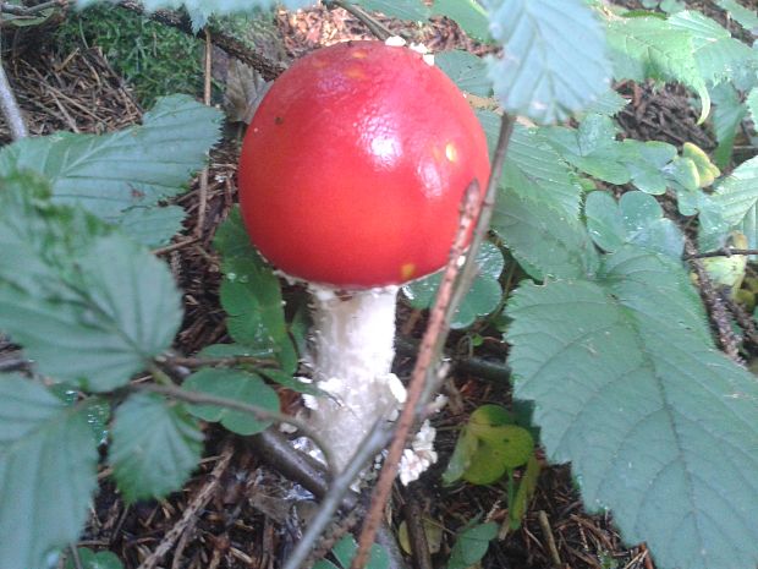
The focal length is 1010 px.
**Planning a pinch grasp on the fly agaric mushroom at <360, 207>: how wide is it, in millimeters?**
59

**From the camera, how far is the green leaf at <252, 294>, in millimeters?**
313

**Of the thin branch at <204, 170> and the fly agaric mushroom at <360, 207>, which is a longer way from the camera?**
thin branch

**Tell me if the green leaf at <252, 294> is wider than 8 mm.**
yes

